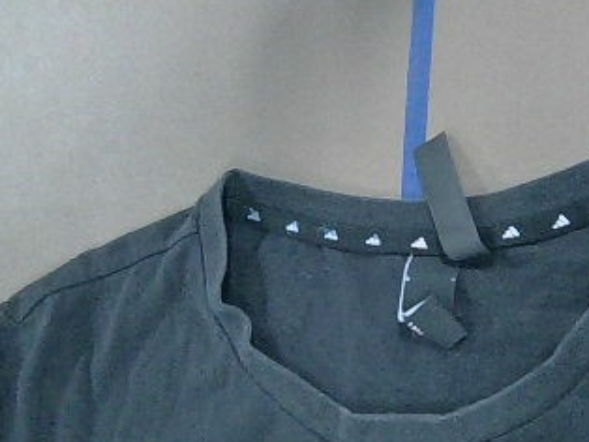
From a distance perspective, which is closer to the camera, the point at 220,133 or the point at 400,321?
the point at 400,321

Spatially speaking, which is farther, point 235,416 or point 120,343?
point 120,343

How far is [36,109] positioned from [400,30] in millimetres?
204

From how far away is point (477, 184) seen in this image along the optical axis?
1.149 feet

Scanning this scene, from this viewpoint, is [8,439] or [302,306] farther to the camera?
[8,439]

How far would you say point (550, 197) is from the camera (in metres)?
0.329

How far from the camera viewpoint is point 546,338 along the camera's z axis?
0.320 metres

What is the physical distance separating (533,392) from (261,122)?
176mm

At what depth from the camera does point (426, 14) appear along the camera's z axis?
0.378 metres

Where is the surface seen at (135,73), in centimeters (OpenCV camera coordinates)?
(-7.7, -7.2, 44.8)

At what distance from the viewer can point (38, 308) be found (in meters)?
0.434

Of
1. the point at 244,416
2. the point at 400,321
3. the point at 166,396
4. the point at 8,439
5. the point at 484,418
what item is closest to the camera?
the point at 484,418

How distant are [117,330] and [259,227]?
0.086 m

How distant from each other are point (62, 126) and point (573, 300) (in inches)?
10.90

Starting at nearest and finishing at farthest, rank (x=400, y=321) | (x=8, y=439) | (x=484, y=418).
(x=484, y=418), (x=400, y=321), (x=8, y=439)

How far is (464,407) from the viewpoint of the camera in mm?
326

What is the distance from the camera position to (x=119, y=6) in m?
0.462

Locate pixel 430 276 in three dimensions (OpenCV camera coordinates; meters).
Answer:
(0.054, 0.022, 0.342)

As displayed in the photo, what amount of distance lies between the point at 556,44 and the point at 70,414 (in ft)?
0.901

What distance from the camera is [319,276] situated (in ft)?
1.217

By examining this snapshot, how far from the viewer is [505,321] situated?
1.078ft

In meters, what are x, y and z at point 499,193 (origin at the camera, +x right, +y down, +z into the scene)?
(0.081, -0.011, 0.339)

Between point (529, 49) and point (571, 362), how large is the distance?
0.422ft
